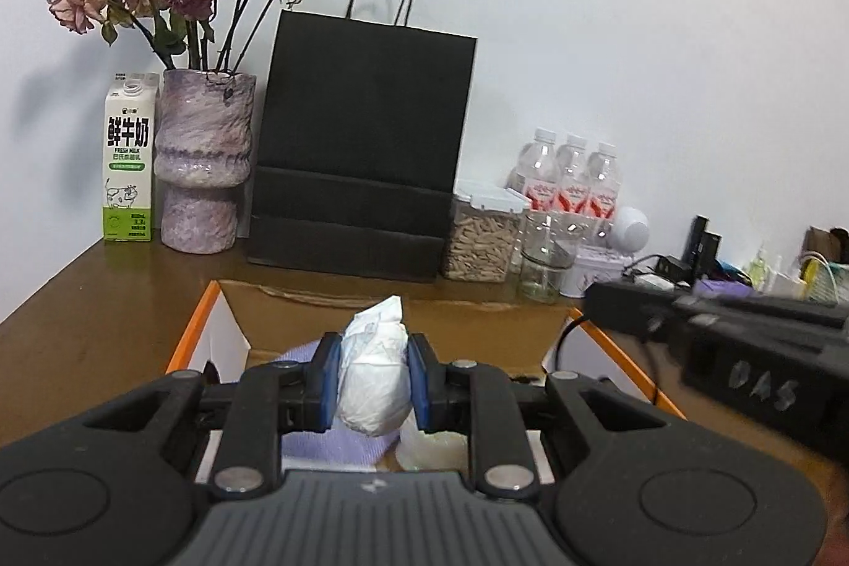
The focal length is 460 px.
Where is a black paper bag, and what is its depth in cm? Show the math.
Position in the image: (361, 163)
Edge pixels: (341, 274), (375, 23)
Span in pixels = √((375 - 341)² + (274 - 23)²) = 253 px
True span ≈ 33.2 cm
Distance = focal length × true span / span in pixels = 460 × 33.2 / 253 = 60.4 cm
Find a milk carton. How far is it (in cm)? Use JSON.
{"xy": [130, 163], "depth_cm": 56.7}
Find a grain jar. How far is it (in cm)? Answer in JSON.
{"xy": [482, 237], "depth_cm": 63.1}
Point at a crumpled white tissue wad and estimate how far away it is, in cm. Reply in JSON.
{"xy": [374, 373], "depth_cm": 12.3}
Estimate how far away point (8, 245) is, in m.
0.676
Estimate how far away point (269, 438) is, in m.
0.071
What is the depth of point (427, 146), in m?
0.582
